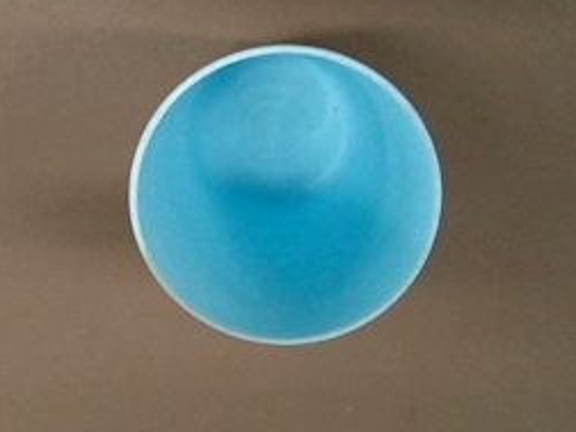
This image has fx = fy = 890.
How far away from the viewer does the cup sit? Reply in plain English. From where the picture was taken, the cup is about 0.300 meters away.
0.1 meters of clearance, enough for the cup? yes
